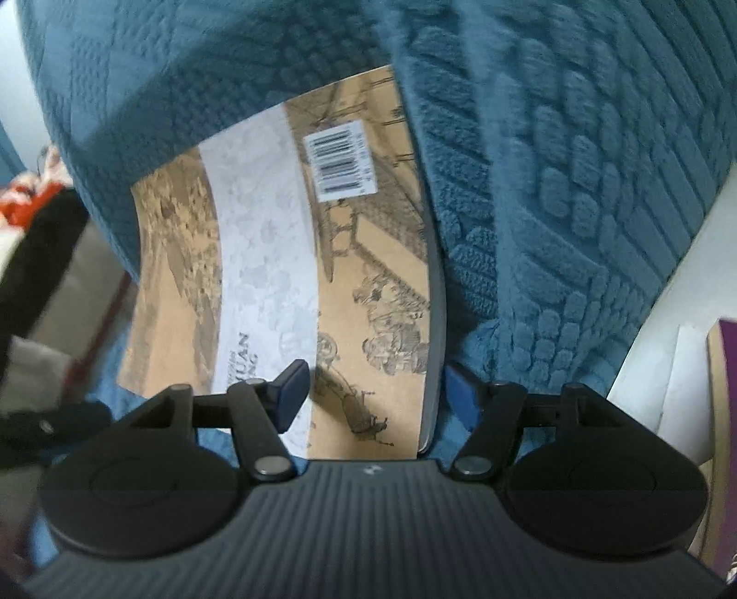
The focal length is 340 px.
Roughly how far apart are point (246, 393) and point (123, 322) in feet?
0.997

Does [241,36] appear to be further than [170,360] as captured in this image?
No

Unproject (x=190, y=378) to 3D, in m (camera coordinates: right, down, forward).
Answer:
(-0.124, 0.065, 0.202)

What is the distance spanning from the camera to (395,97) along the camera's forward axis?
4.98 inches

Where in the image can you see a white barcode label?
(340,159)

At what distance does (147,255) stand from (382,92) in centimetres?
23.8

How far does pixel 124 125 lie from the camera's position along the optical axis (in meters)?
0.191

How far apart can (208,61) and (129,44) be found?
0.266 feet

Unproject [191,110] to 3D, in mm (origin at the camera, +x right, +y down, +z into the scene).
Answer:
(-113, -107, 169)

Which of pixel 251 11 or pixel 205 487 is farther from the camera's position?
pixel 251 11

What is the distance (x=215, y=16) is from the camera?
0.397 ft

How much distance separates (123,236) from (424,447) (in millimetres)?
324

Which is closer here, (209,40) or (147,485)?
(147,485)

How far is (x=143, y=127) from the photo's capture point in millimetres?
189

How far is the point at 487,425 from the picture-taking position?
7.0cm

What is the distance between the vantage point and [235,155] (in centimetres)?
17.9

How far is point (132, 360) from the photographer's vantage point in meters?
0.234

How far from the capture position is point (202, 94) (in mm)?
159
